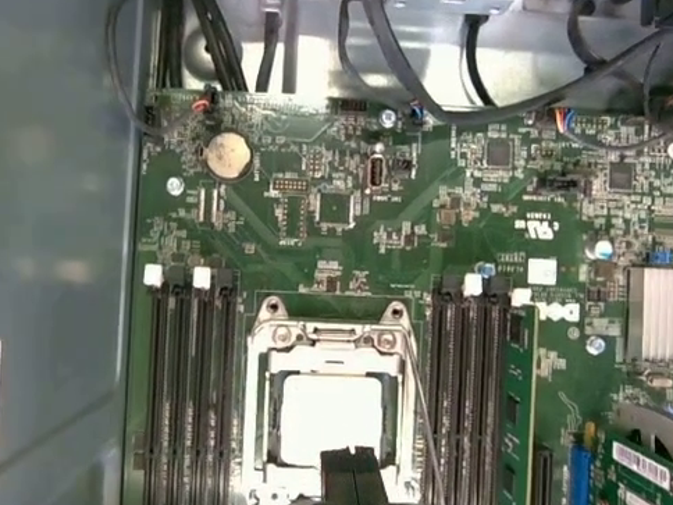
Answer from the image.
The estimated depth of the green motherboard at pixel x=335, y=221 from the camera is 0.25 meters.
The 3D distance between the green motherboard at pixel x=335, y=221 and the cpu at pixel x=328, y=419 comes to 0.09 meters.
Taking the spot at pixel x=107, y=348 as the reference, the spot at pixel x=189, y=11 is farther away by 0.04 meters.
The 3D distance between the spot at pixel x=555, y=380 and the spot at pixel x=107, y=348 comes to 0.20 meters.
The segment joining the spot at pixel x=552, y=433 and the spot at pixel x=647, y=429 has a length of 0.05 meters.
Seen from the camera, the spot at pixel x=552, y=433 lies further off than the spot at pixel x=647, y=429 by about 0.04 meters.
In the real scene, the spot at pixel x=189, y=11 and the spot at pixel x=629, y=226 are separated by 0.23 meters, point to point.
